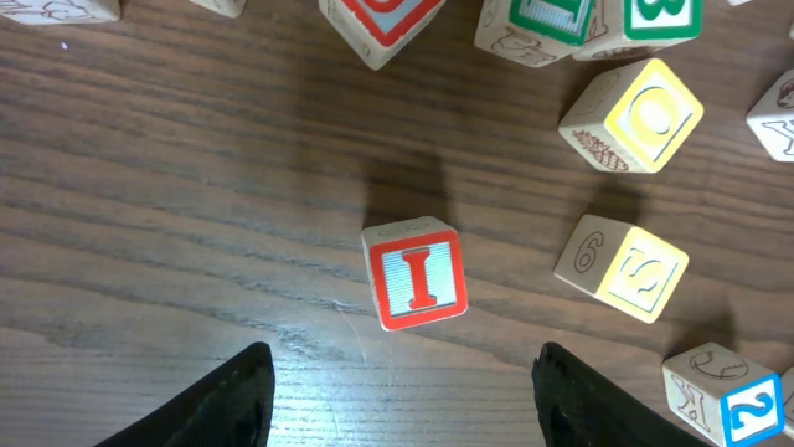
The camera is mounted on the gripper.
[request] If the image were rotated by four quarter turns, would the cube at (x=618, y=262) sit on the right or left?
[reply] right
[request] For the cube at (x=618, y=262) to be deleted by the crop, which half of the frame should be trimmed off, right or left?
[reply] right
[request] To look directly at the yellow block at (x=649, y=262), should a person sharing the camera's viewpoint turn left or right?
[reply] right
